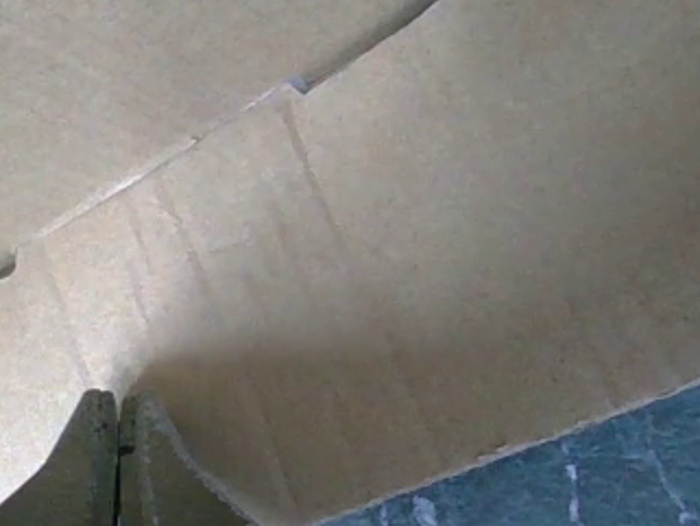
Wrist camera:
Query: how far away is the point at (x=452, y=295) from the camera in this shot
Measure in centimetres. Return JSON.
Result: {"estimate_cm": 11.8}
Query: distance from camera to the point at (x=537, y=295) (centimetres)? Return JSON.
Result: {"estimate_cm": 11.5}
Query: Estimate the real-world distance between the point at (x=600, y=273) and the point at (x=452, y=295). Measure in centimetres. Return JSON.
Result: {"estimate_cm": 1.6}
Query: Tell me how far into the scene the point at (x=600, y=273) sits, measured from the camera. Measure in centimetres. Return JSON.
Result: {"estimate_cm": 11.3}
Query: Checking: how far is the point at (x=153, y=66) from my camera right now (centimetres)? Return JSON.
Result: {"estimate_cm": 10.6}
Query: Depth reading at the point at (x=605, y=92) (centimetres)? Return JSON.
Result: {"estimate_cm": 11.2}
Query: What distance is the point at (x=367, y=487) from the camera at (centimetres)? Return JSON.
Result: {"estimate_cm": 12.2}
